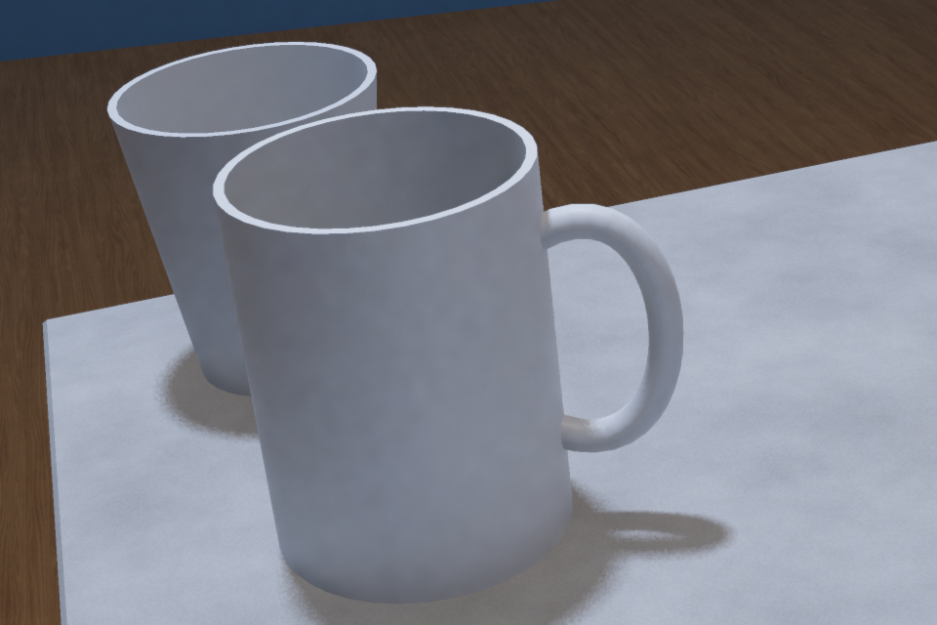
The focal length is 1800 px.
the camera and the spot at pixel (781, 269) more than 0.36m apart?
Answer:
yes
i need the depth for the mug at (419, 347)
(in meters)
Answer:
0.473m
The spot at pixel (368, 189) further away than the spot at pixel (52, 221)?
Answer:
no
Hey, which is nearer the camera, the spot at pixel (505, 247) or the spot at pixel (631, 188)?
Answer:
the spot at pixel (505, 247)
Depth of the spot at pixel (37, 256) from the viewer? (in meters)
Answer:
2.761m
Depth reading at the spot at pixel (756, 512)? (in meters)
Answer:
0.531m
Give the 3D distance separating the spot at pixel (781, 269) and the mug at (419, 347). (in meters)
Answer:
0.239m
